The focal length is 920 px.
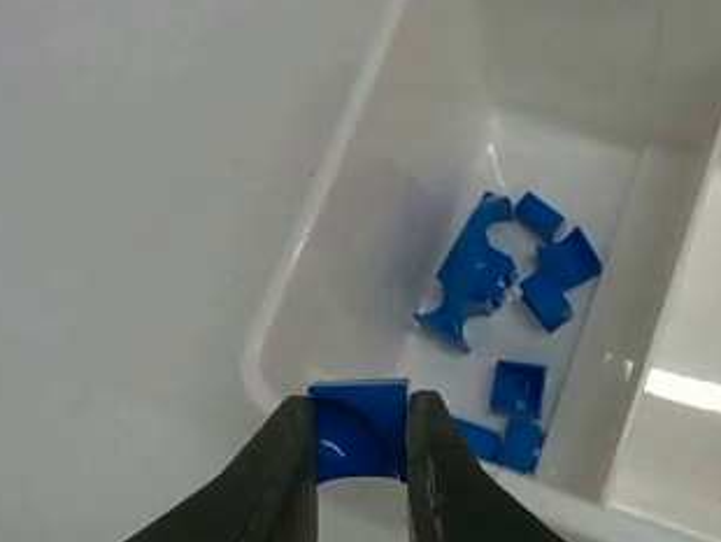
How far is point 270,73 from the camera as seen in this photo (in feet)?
1.139

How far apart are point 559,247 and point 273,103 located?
12.1 cm

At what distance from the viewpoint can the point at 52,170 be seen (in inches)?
14.04

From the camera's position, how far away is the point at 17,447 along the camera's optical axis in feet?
1.075

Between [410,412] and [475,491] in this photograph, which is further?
[410,412]

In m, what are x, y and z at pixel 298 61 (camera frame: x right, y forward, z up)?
(-0.023, 0.346, 0.078)

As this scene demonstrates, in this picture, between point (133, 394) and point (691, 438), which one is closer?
point (691, 438)

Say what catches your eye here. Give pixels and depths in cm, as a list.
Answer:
- blue brick (363, 419): 14.6 cm

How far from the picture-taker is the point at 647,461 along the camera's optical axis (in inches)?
10.83

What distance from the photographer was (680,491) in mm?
271

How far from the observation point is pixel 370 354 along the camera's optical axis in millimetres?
285

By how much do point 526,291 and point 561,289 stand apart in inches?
0.46

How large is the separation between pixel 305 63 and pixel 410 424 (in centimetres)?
24.1

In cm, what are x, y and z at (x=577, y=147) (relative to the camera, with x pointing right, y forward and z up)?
(7.4, 31.0, 4.2)

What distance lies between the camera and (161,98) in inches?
13.95

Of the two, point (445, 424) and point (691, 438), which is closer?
point (445, 424)

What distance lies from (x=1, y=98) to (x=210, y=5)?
0.301 ft

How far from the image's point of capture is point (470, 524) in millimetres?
89
